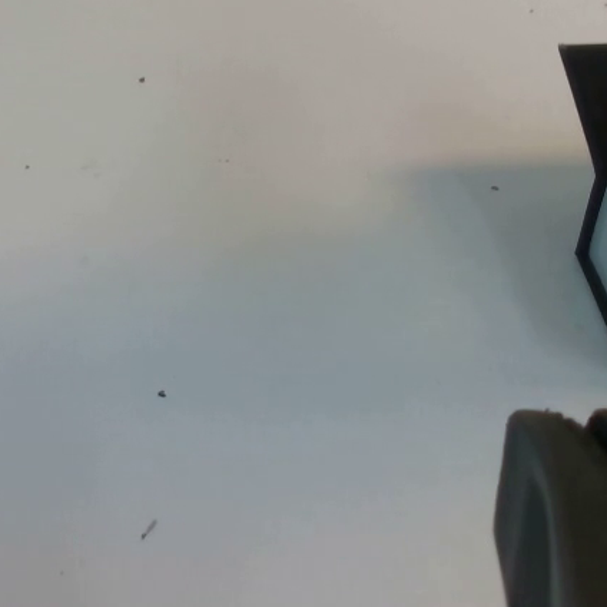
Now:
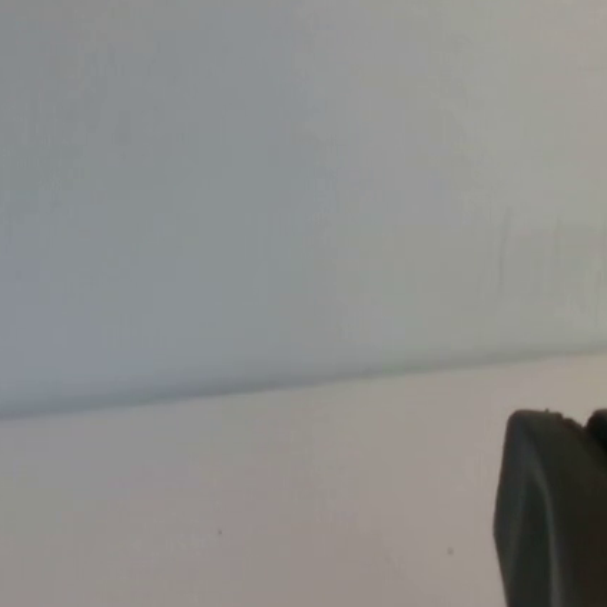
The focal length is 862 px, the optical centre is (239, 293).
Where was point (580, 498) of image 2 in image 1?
on the gripper
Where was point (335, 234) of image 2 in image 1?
out of view
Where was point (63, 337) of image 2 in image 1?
out of view
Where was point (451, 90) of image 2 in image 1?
out of view
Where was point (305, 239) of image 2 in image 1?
out of view
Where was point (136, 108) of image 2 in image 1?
out of view
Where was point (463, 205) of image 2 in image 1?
out of view
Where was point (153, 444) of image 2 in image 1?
out of view
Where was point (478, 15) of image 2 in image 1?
out of view
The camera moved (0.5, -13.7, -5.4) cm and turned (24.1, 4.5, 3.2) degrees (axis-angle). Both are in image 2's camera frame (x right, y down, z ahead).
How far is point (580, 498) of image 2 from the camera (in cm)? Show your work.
Same point in image 1: it moves with the camera, so can't triangulate
Depth ~ 8.8 cm
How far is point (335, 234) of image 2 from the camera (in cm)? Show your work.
Same point in image 1: out of view, so can't triangulate
Depth ~ 78.9 cm
